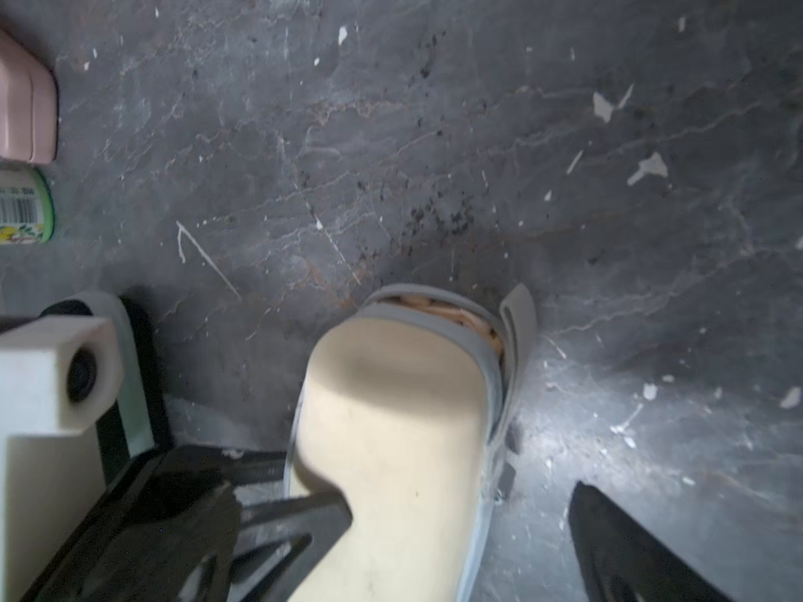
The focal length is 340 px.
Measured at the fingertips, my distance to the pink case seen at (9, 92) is 36 cm.
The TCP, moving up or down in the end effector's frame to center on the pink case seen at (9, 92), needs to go 11 cm up.
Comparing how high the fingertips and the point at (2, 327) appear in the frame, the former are lower.
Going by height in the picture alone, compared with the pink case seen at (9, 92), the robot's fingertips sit lower.
